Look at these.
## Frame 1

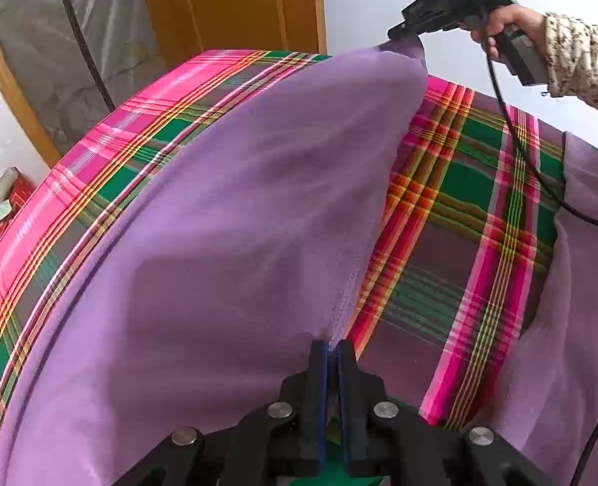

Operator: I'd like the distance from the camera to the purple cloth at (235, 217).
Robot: 0.186 m
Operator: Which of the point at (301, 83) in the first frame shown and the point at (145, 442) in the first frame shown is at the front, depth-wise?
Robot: the point at (145, 442) in the first frame shown
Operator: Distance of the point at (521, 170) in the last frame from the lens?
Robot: 0.185 m
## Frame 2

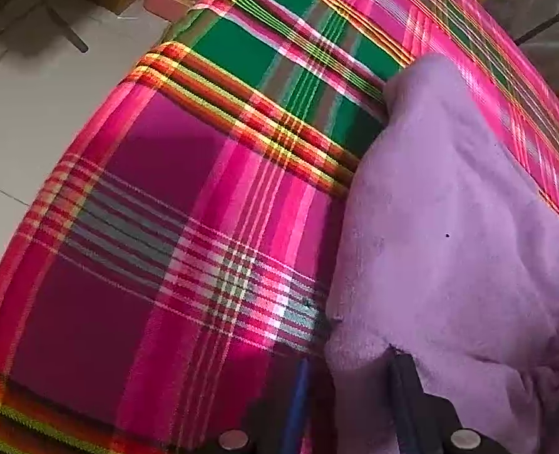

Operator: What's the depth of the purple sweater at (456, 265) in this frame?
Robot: 0.161 m
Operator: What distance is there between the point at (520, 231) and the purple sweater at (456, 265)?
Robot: 0.067 m
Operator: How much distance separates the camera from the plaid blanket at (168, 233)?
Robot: 0.124 m
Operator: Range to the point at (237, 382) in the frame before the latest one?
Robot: 0.127 m
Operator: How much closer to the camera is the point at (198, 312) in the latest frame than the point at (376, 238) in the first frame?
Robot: 0.048 m
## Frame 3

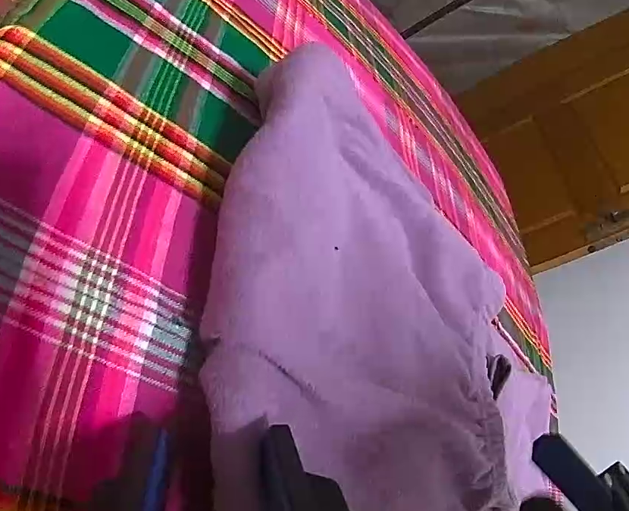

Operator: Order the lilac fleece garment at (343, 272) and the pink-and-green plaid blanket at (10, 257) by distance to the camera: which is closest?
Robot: the pink-and-green plaid blanket
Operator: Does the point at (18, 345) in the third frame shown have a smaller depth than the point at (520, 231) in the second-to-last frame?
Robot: yes
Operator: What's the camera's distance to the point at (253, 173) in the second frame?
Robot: 0.150 m
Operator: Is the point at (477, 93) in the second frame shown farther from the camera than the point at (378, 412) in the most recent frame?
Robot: yes
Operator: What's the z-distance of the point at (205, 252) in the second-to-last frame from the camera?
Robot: 0.128 m
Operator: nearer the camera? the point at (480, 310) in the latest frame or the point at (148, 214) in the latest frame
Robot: the point at (148, 214) in the latest frame
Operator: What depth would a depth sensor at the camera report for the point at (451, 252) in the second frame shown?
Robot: 0.160 m
